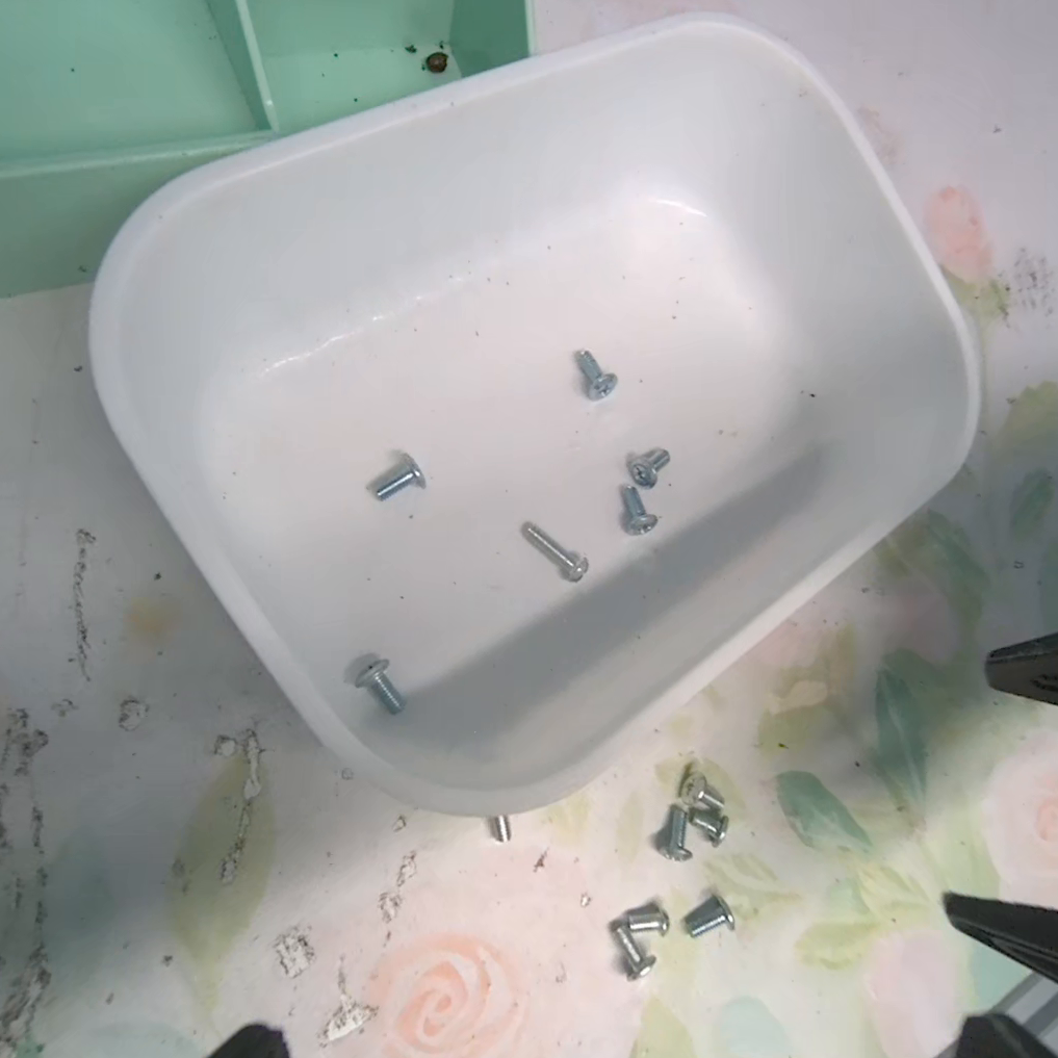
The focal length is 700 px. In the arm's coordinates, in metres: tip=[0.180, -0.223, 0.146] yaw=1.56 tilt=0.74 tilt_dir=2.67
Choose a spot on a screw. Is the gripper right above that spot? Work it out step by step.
Screw: pixel (567, 560)
Spot straight below the gripper: (462, 874)
Offset right in the image: about 0.031 m
Offset up in the image: about 0.096 m
Image right, in the arm's axes = (cos(yaw), sin(yaw)) = (cos(1.56), sin(1.56)) = (0.011, 1.000)
Image up, in the arm's axes = (-sin(yaw), cos(yaw)) = (-1.000, 0.011)
Move = offset right * image right + offset up * image up = 0.031 * (0.011, 1.000) + 0.096 * (-1.000, 0.011) = (-0.096, 0.032) m
New position = tip + move = (0.180, -0.223) + (-0.096, 0.032) = (0.084, -0.191) m
Length of the move = sqrt((-0.096)^2 + 0.032^2) = 0.101 m
Lined up (within 0.02 m)? 0.101 >= 0.02, so no
